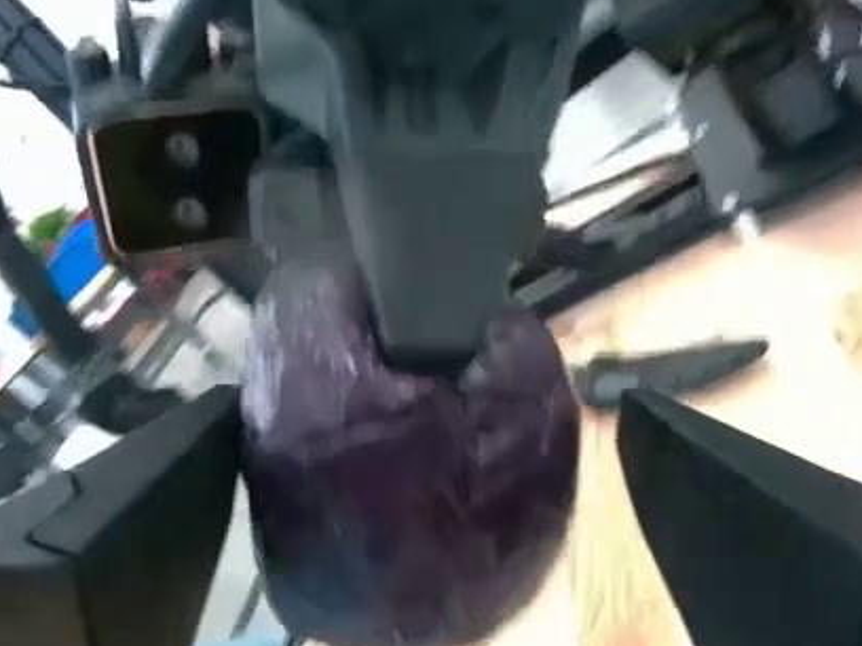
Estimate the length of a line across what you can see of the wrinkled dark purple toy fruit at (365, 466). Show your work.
Physical span ≈ 4.5 cm
Endpoints: (246, 450), (573, 494)
Span in the image = sqrt((573 - 246)^2 + (494 - 450)^2) = 330 px
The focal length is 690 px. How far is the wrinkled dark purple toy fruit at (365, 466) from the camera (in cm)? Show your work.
Distance = focal length * physical span / span in the image = 690 * 4.5 / 330 = 9.4 cm
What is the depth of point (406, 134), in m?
0.111
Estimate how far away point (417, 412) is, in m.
0.087
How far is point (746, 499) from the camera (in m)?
0.075
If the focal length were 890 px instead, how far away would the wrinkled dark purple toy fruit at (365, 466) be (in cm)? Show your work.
Distance = focal length * physical span / span in the image = 890 * 4.5 / 330 = 12.1 cm
